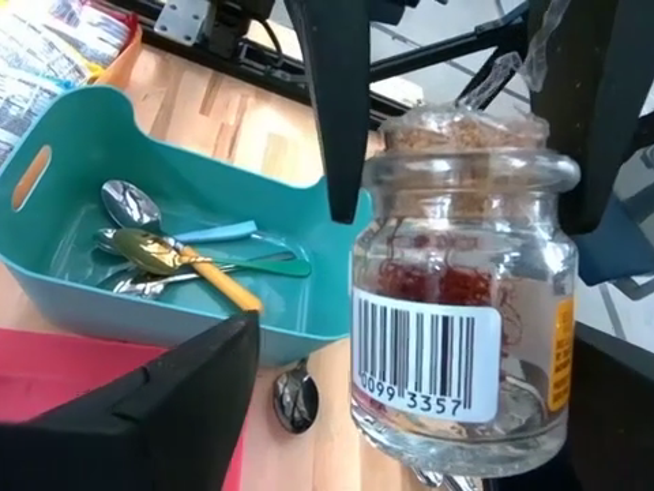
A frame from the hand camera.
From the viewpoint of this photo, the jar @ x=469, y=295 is 0.063 meters away.
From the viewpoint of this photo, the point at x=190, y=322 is 0.313 meters away.
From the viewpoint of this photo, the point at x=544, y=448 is 0.066 meters away.
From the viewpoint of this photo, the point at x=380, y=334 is 0.071 meters away.
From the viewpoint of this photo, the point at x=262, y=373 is 0.411 meters away.
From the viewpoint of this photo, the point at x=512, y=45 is 0.572 meters away.
